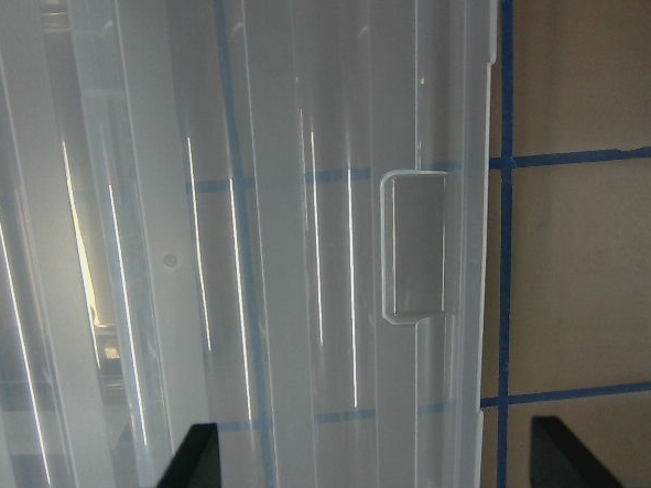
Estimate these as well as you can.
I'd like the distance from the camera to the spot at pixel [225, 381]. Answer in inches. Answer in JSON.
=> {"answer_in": 19.4}
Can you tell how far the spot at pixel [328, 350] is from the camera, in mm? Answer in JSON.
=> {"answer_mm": 491}
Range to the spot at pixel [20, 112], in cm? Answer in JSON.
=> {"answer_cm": 42.4}
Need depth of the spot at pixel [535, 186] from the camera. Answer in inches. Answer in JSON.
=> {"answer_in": 18.2}
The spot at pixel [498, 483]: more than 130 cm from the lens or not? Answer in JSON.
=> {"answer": false}
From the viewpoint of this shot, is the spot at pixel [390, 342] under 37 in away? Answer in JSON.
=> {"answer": true}
